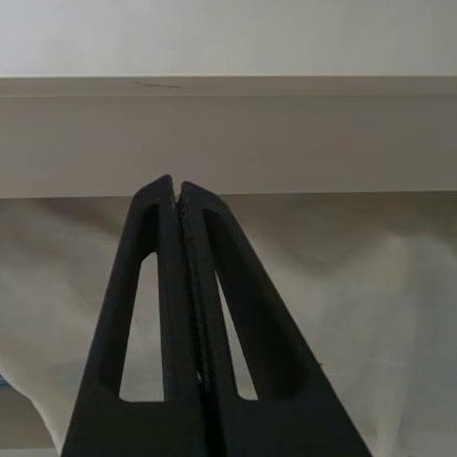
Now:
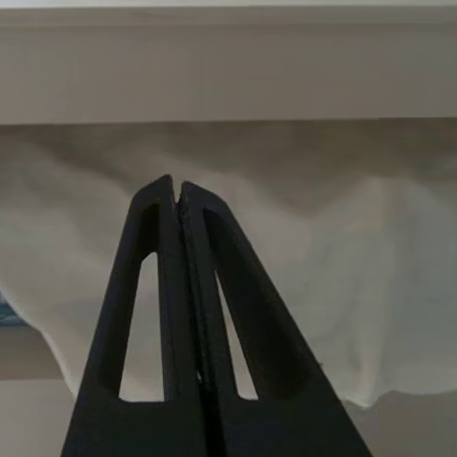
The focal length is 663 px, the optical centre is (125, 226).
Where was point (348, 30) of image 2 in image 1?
[381, 101]
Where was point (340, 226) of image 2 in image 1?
[356, 287]
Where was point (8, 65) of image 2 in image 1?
out of view
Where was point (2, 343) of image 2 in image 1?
out of view
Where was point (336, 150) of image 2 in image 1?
[351, 202]
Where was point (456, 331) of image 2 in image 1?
out of view
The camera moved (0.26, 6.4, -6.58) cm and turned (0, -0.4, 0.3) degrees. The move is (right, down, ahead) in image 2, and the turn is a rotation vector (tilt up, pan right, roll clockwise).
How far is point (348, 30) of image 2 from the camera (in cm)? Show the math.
Match in image 1: (381, 101)
Lens distortion: small
With the camera's turn undone = (381, 101) rotated by (0, 0.4, -0.3) degrees = (386, 99)
Parallax in y = 99 - 30 = 69 px
Pixels from centre = 99 - 226 = -127 px
Depth = (focal length * move down - pixels from centre * move ahead) / parallax = (663 * 6.4 - (-127) * (-6.58)) / 69 = (4243.2 - 835.66) / 69 = 3407.54 / 69 = 49.4 cm
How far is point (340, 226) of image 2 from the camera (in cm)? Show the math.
Match in image 1: (356, 287)
Lens distortion: small
With the camera's turn undone = (356, 287) rotated by (0, 0.4, -0.3) degrees = (362, 286)
Parallax in y = 286 - 226 = 60 px
Pixels from centre = 286 - 226 = 60 px
Depth = (focal length * move down - pixels from centre * move ahead) / parallax = (663 * 6.4 - 60 * (-6.58)) / 60 = (4243.2 - (-394.8)) / 60 = 4638 / 60 = 77.3 cm
